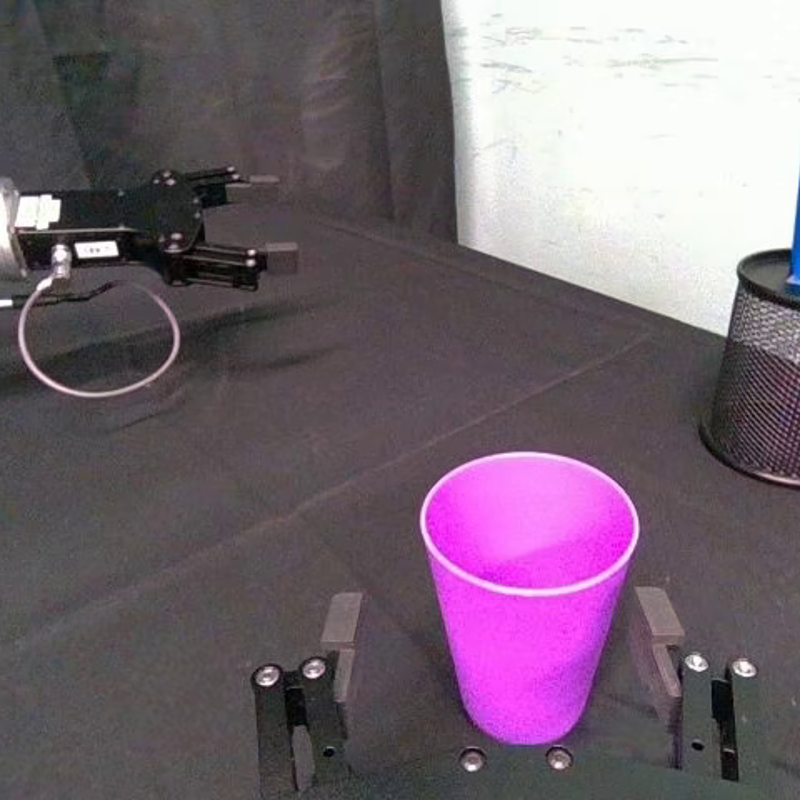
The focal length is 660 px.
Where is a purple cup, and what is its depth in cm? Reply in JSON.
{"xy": [527, 532], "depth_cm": 22.9}
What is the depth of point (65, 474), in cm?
35.8
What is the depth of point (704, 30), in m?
0.689
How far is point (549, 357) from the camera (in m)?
0.466
